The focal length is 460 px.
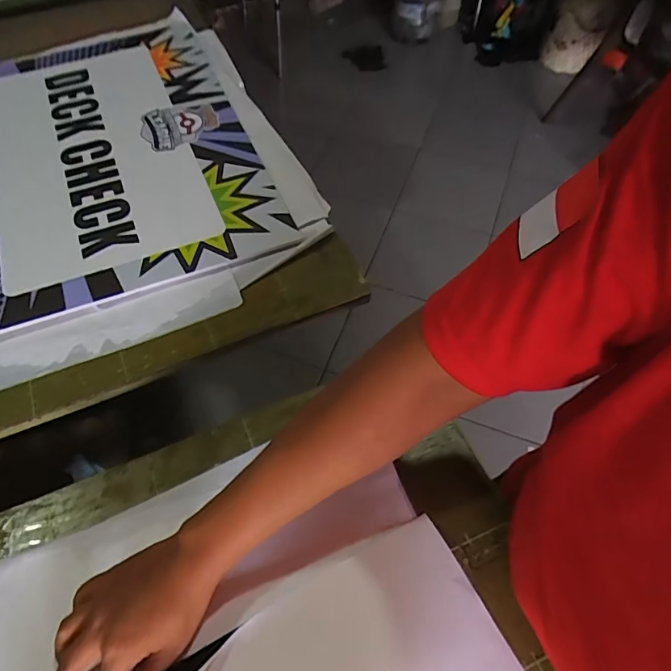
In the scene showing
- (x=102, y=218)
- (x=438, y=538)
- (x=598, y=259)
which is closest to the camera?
(x=598, y=259)

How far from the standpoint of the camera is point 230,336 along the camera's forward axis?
0.531 metres

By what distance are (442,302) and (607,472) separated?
13.7 centimetres

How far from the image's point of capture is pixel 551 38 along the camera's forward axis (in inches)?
85.41

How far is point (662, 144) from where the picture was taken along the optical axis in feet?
0.655

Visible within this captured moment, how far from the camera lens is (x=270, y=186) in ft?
2.147

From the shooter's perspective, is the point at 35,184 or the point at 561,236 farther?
the point at 35,184

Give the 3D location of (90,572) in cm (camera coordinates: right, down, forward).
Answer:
(-22.4, 21.6, 39.7)

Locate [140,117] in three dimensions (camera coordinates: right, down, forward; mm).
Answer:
(-310, -344, 731)

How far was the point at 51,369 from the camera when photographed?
1.630 feet

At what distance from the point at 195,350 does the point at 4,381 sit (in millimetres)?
214

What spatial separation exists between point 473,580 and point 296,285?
0.365 m

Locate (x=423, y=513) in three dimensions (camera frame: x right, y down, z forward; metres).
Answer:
(0.082, 0.169, 0.434)

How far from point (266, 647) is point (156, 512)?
156 millimetres

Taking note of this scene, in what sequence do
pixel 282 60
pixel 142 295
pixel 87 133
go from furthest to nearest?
pixel 282 60 > pixel 87 133 > pixel 142 295

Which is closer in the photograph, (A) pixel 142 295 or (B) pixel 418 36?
(A) pixel 142 295

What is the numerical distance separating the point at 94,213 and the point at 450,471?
21.73 inches

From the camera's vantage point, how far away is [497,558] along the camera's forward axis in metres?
0.414

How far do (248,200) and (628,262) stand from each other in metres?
0.509

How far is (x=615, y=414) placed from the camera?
0.256 meters

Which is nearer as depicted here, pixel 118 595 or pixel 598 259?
pixel 598 259

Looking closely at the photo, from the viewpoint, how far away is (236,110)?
2.460 ft

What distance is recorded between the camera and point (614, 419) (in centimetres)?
25.8
